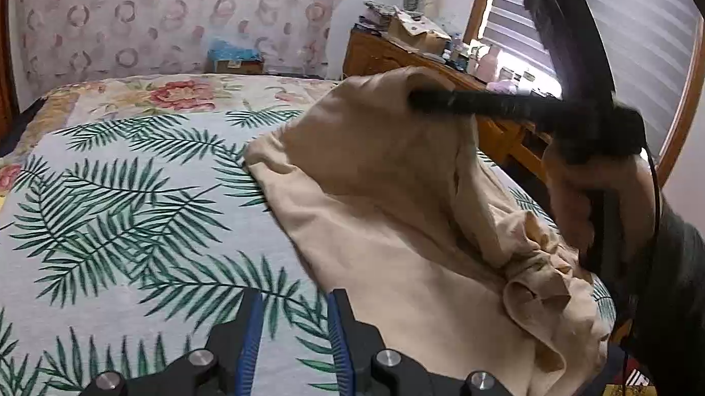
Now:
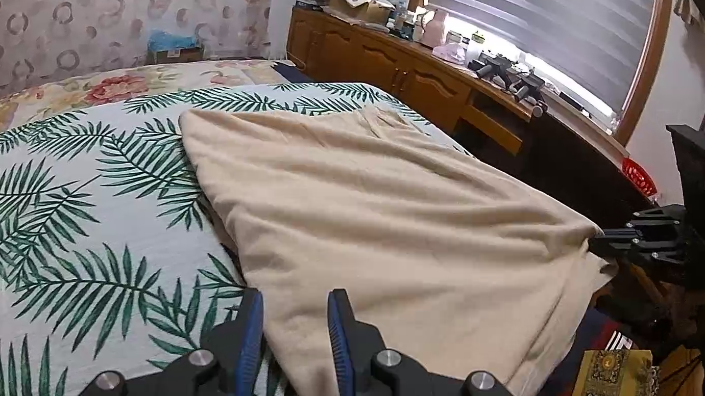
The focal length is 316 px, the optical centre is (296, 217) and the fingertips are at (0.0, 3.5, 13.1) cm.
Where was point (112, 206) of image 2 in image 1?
[241, 216]
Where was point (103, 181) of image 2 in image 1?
[225, 190]
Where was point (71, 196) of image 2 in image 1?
[193, 201]
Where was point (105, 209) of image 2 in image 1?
[235, 218]
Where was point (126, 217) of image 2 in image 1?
[258, 228]
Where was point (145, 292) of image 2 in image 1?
[288, 299]
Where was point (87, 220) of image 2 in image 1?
[217, 227]
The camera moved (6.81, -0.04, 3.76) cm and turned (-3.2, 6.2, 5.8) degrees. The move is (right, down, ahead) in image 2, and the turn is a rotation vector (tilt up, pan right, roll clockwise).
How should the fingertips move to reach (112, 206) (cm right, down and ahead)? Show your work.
Same point in image 1: (241, 216)
Lens distortion: too large to triangulate
Estimated depth ≈ 21.6 cm
Right of the camera ≈ -14.4 cm
Down from the camera ≈ -0.8 cm
From the fingertips = (right, down, depth) - fingertips = (-14.4, -0.8, 21.6) - (0.0, 3.5, 13.1) = (-14.4, -4.3, 8.5) cm
Between the fingers? no
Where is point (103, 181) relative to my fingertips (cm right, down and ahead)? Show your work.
Same point in image 1: (225, 190)
Lens distortion: too large to triangulate
Estimated depth ≈ 23.5 cm
Right of the camera ≈ -16.6 cm
Down from the camera ≈ -3.1 cm
From the fingertips = (right, down, depth) - fingertips = (-16.6, -3.1, 23.5) - (0.0, 3.5, 13.1) = (-16.6, -6.6, 10.4) cm
Between the fingers? no
